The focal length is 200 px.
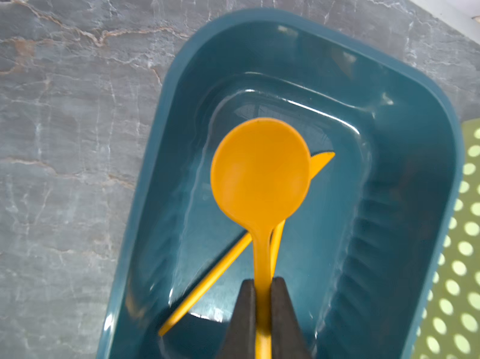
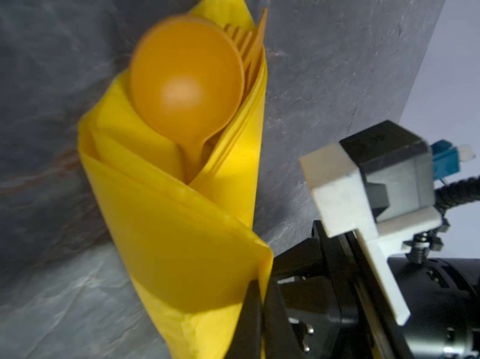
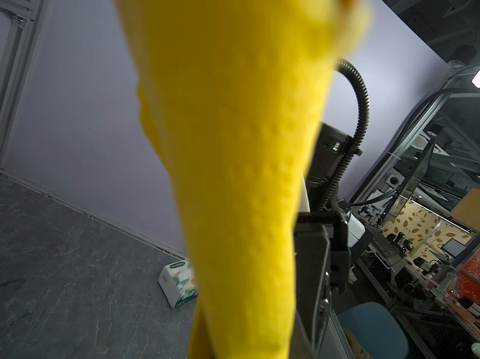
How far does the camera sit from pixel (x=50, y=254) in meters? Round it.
0.50 metres

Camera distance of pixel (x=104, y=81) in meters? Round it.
0.58 metres

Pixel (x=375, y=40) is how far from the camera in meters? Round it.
0.54 metres

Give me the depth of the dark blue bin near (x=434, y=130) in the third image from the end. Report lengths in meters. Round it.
0.11 metres

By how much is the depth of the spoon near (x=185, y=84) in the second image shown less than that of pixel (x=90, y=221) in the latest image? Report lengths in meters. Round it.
0.55 metres

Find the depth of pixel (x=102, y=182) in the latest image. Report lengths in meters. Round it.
0.66 metres

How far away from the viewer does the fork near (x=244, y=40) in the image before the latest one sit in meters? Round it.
0.08 metres

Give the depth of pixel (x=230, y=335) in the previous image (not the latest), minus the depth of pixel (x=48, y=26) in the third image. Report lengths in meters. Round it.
-0.45 metres

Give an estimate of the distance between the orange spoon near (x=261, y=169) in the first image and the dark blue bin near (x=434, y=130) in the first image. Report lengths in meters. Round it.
0.11 metres

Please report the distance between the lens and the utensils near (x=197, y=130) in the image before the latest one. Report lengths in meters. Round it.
0.08 metres

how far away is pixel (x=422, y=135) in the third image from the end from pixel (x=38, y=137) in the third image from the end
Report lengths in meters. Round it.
0.25 metres

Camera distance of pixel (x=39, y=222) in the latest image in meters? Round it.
0.54 metres

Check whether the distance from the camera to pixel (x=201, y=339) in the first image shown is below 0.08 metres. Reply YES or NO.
NO

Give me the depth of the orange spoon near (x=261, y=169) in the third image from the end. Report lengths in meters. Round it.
0.08 metres

